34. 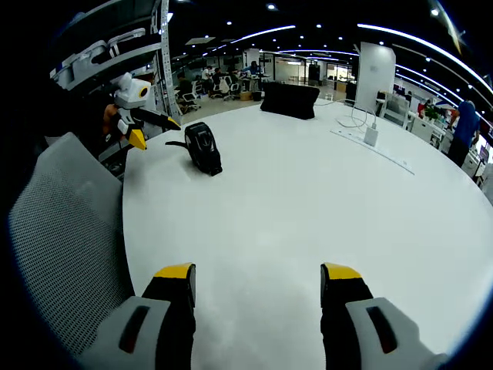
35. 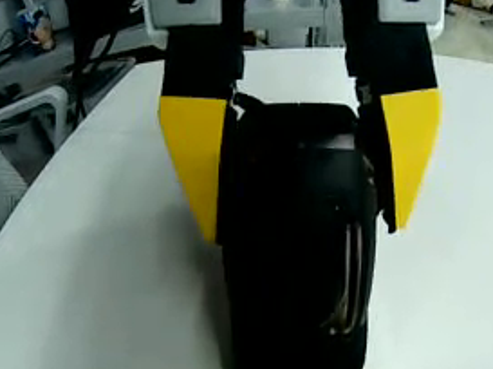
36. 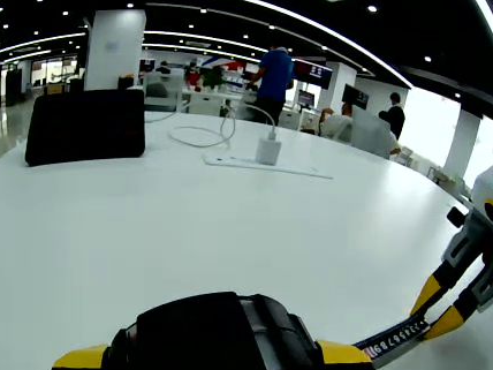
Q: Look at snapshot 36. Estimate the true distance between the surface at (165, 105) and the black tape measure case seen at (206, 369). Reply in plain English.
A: Going straight from the surface at (165, 105) to the black tape measure case seen at (206, 369) covers 10 ft.
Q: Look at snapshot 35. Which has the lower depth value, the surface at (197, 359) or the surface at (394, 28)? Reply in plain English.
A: Of the surface at (197, 359) and the surface at (394, 28), nearest the camera position is the surface at (394, 28).
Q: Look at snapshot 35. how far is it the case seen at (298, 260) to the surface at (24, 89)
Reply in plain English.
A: Between the case seen at (298, 260) and the surface at (24, 89), the distance is 5 ft.
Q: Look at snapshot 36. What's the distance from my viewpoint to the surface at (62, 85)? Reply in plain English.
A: From the lens, the surface at (62, 85) is about 13 ft away.
